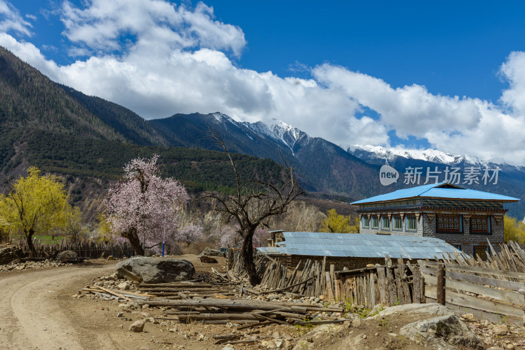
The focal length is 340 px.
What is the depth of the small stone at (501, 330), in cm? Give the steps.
Endpoints: (492, 330), (508, 330)
True size: about 36.0 cm
Size in the image = 508 - 492 = 16 px
Distance = focal length * true size / size in the image = 340 * 36.0 / 16 = 765.0 cm
